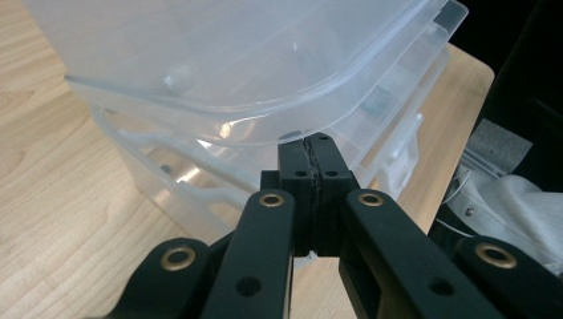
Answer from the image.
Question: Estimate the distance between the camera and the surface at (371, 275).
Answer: approx. 7.3 centimetres

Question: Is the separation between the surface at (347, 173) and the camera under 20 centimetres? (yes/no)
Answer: yes

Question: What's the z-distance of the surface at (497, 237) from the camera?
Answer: approx. 29.2 centimetres

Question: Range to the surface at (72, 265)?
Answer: approx. 22.7 centimetres

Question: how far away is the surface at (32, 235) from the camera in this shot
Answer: approx. 23.2 centimetres

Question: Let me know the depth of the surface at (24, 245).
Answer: approx. 22.8 centimetres

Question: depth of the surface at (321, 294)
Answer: approx. 25.5 centimetres

